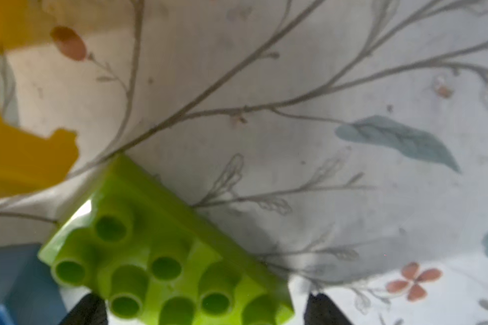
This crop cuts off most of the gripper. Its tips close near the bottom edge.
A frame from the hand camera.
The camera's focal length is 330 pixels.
From the hand's current position, the green lego at pixel (132, 245) is to the left.
In the gripper's camera frame, the direction toward the green lego at pixel (132, 245) is up.
From the lens, the green lego at pixel (132, 245) is about 8.1 centimetres away.
